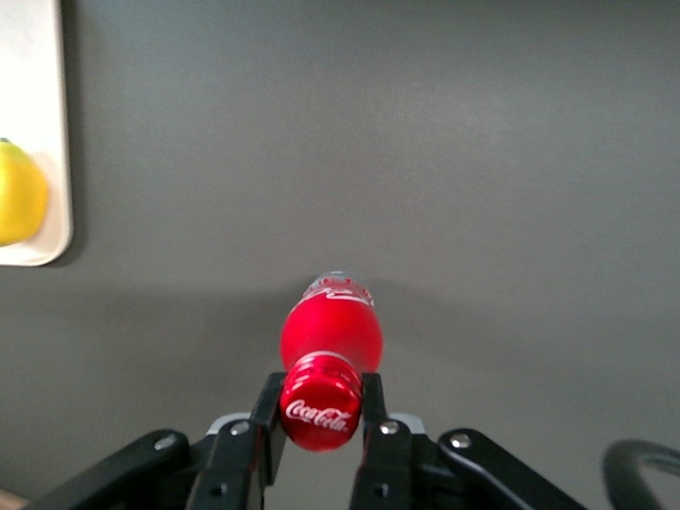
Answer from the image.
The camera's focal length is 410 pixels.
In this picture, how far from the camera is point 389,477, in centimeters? Point 389,477 sits about 8.2 cm away.
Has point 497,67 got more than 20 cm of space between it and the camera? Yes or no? yes
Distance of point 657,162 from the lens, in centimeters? Point 657,162 sits about 33.6 cm away.
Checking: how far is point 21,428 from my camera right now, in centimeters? Around 36.9 cm.
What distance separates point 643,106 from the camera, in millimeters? The depth is 331 mm.
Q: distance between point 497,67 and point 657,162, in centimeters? Roughly 15.5 cm in a straight line.
